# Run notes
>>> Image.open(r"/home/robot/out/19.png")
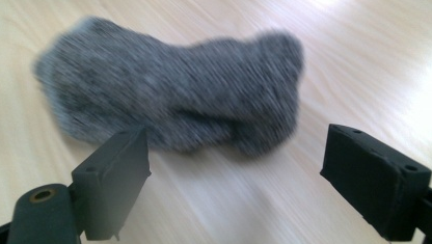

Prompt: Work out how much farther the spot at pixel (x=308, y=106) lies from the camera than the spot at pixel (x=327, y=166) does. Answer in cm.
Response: 9.2 cm

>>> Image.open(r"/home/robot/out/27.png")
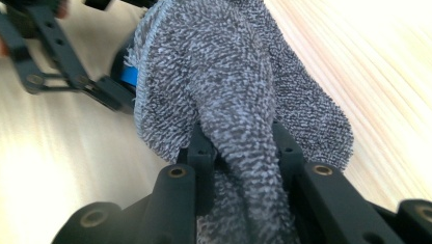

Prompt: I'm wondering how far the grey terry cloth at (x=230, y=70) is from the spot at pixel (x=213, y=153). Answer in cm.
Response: 3.6 cm

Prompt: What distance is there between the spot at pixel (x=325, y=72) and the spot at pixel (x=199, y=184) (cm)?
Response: 16.9 cm

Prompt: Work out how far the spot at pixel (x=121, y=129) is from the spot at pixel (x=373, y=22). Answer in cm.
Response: 25.2 cm

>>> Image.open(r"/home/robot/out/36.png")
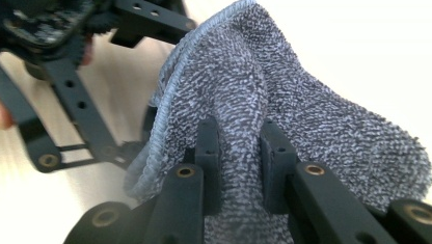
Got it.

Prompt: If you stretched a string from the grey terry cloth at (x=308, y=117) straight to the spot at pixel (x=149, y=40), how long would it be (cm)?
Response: 14.3 cm

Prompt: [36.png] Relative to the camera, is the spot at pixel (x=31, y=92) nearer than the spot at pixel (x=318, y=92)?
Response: no

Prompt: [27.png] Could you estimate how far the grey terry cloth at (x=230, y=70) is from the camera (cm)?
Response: 9.5 cm

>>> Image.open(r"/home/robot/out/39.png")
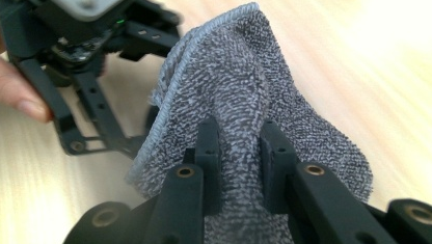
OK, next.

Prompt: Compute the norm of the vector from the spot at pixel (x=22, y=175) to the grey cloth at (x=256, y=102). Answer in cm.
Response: 19.3 cm

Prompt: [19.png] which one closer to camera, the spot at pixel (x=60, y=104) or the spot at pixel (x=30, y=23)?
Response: the spot at pixel (x=60, y=104)

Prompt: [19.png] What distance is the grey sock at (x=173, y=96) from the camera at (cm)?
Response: 12.7 cm

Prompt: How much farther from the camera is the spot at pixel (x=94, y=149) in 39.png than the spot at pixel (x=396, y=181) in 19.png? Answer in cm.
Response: 7.1 cm

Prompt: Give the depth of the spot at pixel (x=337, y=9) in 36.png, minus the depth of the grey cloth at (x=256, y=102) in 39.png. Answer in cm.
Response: 10.4 cm

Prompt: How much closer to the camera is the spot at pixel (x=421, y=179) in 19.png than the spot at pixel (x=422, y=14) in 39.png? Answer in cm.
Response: 18.4 cm

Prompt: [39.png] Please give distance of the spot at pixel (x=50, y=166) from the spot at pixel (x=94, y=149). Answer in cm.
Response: 7.5 cm

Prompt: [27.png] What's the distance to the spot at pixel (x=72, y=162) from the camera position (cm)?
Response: 16.6 cm

